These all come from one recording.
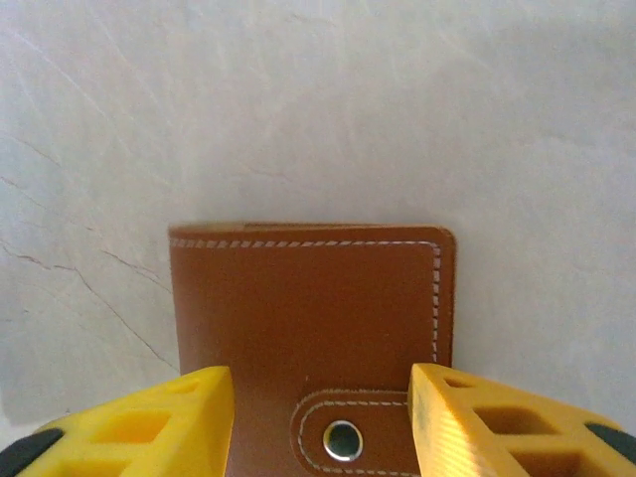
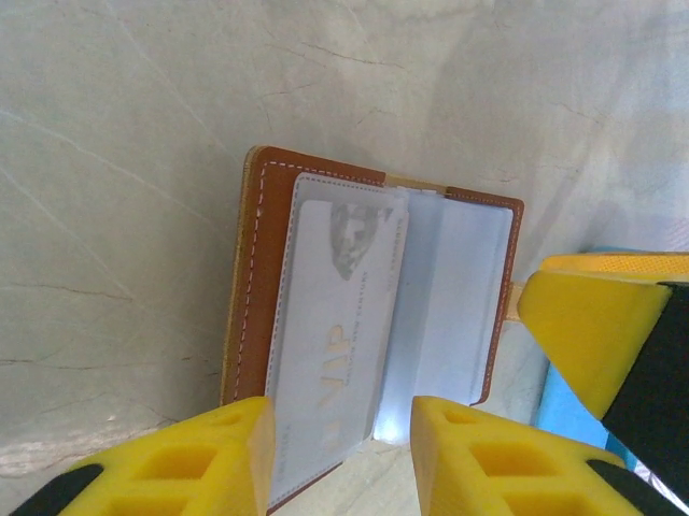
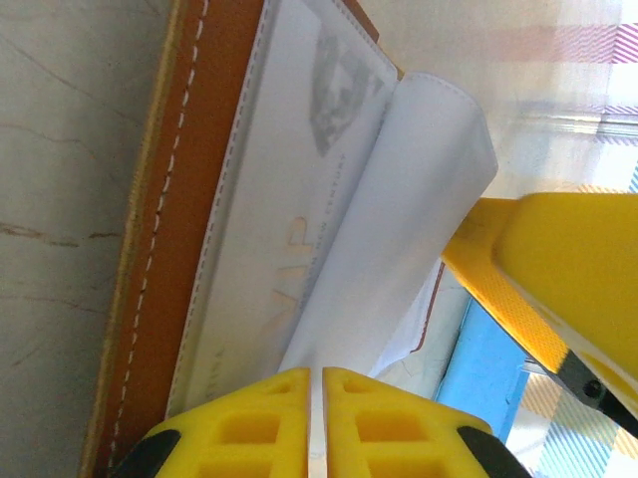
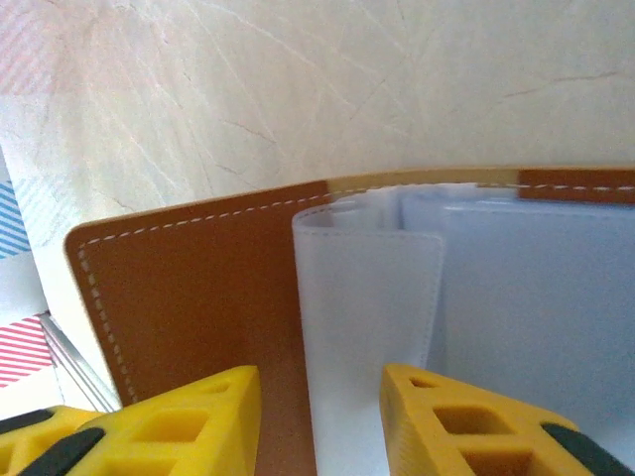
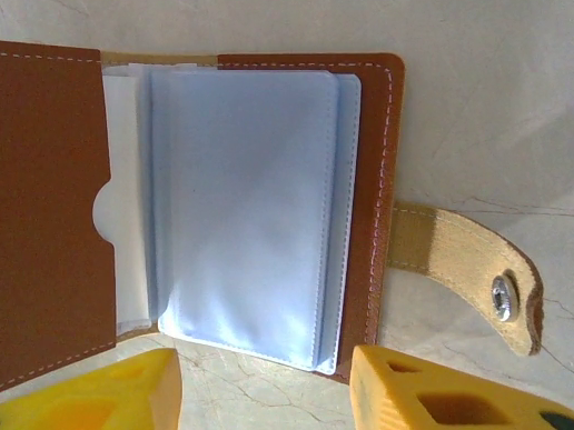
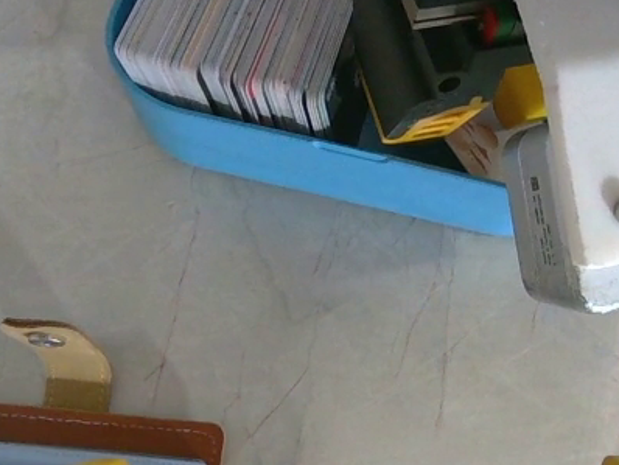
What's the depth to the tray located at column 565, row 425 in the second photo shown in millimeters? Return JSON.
{"result_mm": 261}
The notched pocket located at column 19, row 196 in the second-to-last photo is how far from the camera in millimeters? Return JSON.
{"result_mm": 123}
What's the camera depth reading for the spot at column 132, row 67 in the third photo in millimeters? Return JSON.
{"result_mm": 60}
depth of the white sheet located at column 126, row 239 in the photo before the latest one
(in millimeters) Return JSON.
{"result_mm": 154}
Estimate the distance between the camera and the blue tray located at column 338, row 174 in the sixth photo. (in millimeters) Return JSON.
{"result_mm": 213}
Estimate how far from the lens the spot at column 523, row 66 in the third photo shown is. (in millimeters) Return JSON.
{"result_mm": 228}
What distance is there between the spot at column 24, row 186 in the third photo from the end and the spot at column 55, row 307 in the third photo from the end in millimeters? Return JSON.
{"result_mm": 137}
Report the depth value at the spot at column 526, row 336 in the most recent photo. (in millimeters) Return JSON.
{"result_mm": 221}
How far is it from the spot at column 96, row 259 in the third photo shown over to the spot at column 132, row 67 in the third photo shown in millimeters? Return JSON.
{"result_mm": 31}
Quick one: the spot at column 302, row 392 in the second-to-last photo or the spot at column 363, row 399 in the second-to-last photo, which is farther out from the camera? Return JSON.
{"result": "spot at column 302, row 392 in the second-to-last photo"}
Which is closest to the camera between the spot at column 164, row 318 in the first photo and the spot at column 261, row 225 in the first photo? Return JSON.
{"result": "spot at column 261, row 225 in the first photo"}
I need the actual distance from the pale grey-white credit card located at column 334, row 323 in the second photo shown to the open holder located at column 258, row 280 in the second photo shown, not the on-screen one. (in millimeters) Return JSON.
{"result_mm": 33}
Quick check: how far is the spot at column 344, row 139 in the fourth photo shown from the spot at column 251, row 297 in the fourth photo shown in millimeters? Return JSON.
{"result_mm": 47}
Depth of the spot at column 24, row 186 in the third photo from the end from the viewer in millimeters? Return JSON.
{"result_mm": 339}
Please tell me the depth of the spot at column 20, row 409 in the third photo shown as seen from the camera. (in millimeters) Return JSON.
{"result_mm": 61}
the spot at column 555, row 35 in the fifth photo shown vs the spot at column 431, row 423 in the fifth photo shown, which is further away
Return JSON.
{"result": "spot at column 555, row 35 in the fifth photo shown"}
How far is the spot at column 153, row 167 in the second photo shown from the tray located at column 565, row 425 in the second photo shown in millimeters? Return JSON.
{"result_mm": 276}
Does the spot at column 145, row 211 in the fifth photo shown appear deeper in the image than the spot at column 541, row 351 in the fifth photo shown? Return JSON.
{"result": true}
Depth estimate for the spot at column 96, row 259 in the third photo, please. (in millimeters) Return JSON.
{"result_mm": 64}
